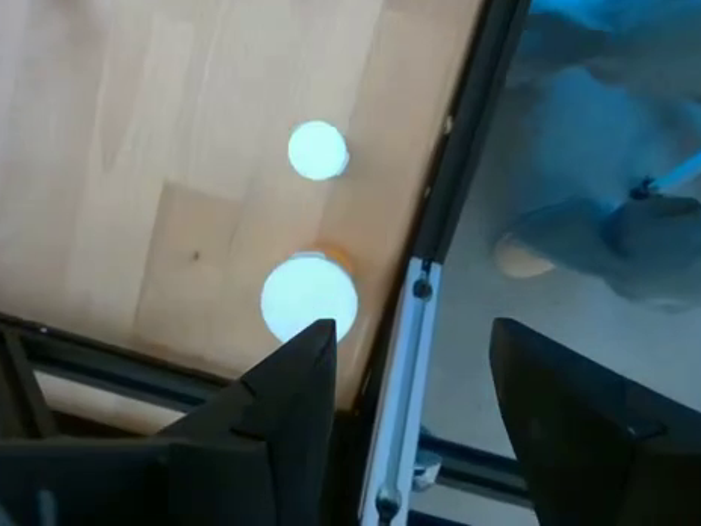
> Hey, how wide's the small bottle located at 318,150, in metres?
0.027 metres.
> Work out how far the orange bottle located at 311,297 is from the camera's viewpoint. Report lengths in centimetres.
22.8 centimetres.
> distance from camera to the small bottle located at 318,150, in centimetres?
22.1 centimetres.
